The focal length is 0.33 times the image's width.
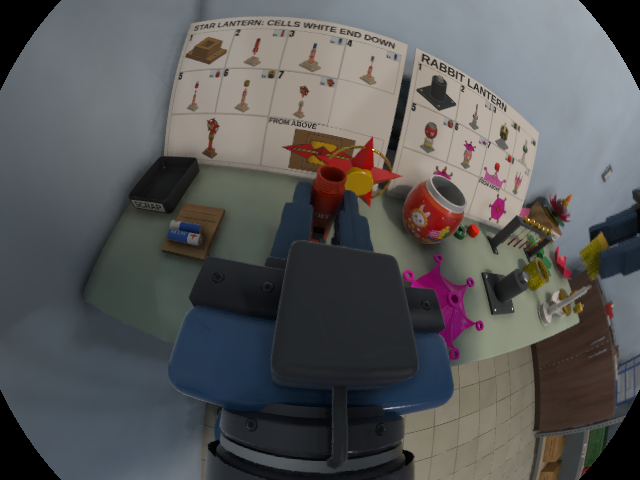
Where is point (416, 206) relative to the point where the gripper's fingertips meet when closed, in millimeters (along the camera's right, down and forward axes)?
(137, -20, 129)

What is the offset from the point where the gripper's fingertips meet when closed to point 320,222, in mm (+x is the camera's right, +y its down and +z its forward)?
(-2, 16, -5)

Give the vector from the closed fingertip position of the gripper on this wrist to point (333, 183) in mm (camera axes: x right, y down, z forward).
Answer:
(5, -5, -32)

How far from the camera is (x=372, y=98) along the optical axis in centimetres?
29.8

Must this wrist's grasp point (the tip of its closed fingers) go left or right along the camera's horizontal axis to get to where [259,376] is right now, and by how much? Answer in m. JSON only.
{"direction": "left", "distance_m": 0.019}

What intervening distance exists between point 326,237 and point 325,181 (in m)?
0.058

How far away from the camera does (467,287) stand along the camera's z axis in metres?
0.291

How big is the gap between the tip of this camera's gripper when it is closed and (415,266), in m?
0.209

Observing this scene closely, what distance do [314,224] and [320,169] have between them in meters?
0.042

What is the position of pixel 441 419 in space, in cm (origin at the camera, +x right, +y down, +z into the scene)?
(67.3, 99.4, 74.0)

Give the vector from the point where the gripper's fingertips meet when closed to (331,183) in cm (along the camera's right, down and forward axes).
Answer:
(0.4, -0.5, -3.3)

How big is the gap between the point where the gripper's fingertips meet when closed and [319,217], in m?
0.016

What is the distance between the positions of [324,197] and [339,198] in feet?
0.034

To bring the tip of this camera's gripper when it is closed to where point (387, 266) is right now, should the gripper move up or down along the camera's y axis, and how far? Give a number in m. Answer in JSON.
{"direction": "down", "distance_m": 0.036}

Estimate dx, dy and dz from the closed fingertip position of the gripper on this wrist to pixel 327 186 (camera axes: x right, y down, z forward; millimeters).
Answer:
(2, -4, -30)

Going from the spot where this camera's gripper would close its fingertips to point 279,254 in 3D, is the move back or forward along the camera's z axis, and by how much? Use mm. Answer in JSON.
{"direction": "back", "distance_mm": 64}

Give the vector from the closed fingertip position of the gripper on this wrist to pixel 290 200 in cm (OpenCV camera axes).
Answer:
(-4.8, -3.3, 16.8)

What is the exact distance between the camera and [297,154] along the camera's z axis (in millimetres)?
338

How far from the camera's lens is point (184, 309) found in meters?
0.200

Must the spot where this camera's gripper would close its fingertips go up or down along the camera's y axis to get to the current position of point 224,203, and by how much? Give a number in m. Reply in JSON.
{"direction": "up", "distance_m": 0.027}
